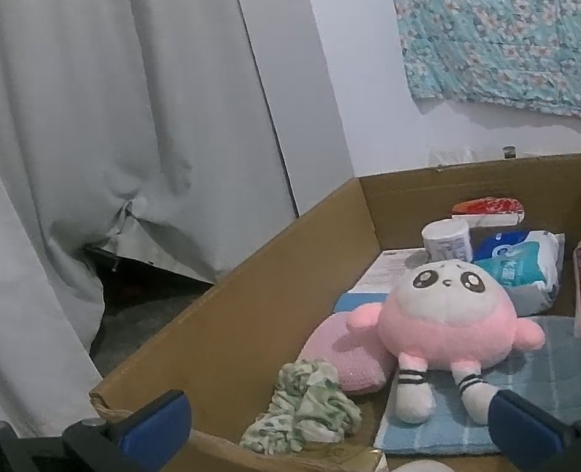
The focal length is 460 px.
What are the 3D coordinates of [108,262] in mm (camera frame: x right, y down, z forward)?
(-602, 77, 1427)

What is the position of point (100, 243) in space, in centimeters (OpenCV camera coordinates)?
(-57.6, 1.2, 130.8)

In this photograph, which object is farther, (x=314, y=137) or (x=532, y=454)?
(x=314, y=137)

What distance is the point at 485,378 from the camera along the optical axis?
28.2 centimetres

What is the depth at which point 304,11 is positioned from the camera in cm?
137.4

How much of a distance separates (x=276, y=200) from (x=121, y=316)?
0.685 m

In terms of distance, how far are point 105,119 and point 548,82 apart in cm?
145.1

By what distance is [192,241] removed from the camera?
57.33 inches

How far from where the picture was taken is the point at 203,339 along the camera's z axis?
0.964 feet

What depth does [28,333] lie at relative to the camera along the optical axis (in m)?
0.969

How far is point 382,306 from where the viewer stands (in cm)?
32.5

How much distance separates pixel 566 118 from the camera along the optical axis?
4.615ft

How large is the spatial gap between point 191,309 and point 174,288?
141.2cm

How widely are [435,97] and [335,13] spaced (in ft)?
1.734

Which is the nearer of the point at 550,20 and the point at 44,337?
the point at 44,337

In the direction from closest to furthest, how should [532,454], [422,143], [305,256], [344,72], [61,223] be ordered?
[532,454]
[305,256]
[61,223]
[344,72]
[422,143]

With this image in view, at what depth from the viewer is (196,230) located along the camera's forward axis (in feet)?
4.745
